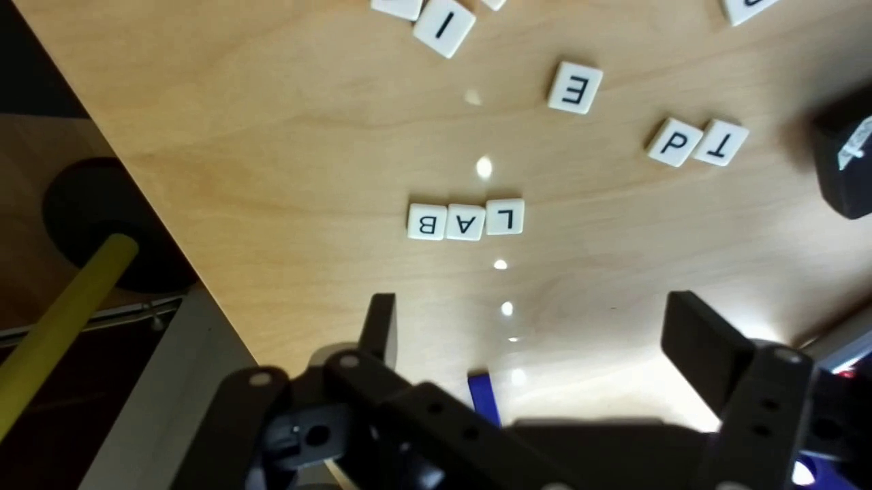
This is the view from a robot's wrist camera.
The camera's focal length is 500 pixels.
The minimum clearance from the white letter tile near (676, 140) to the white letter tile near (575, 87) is 4 cm.
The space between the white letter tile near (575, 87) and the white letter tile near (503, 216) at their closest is 5 cm.
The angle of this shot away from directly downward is 36°.
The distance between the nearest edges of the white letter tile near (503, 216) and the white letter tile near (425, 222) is 2 cm.
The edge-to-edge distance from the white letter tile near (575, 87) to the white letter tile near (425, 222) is 7 cm.
